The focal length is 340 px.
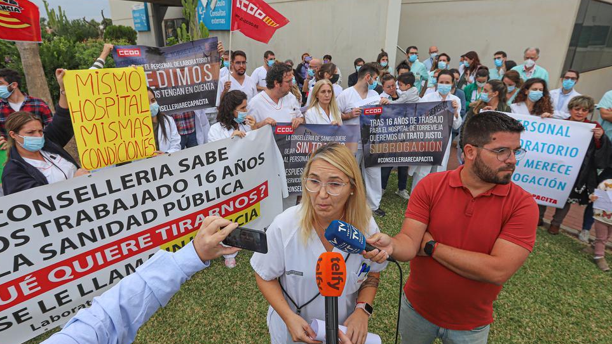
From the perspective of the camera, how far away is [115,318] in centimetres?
134

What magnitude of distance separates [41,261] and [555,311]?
4.61 metres

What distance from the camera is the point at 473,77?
9.16 meters

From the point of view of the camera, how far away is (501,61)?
9.55 m

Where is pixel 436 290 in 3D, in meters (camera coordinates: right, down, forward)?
(0.80, 0.73, 2.11)

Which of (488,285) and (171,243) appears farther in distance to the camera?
(171,243)

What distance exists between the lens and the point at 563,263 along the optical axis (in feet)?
14.3

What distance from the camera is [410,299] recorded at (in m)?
2.34

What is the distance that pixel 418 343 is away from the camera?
234 centimetres

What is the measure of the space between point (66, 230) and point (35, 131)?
118 cm

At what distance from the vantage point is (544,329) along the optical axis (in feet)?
11.0

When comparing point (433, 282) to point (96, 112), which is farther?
point (96, 112)

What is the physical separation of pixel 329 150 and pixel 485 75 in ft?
23.0

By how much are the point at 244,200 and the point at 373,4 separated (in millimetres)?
10220

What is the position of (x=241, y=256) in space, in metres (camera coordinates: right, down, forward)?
(-0.84, 1.10, 4.42)

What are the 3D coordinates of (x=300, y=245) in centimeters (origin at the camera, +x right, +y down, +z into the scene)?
(-3, 39, 184)

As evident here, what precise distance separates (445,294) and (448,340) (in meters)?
0.36

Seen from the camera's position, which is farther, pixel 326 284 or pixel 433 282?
pixel 433 282

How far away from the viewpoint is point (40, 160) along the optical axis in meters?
3.03

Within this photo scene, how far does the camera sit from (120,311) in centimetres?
136

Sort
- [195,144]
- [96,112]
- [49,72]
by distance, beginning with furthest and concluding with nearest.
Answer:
[49,72], [195,144], [96,112]

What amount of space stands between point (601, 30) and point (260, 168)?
1400 cm

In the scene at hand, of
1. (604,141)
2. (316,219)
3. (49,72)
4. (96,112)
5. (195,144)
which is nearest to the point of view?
(316,219)
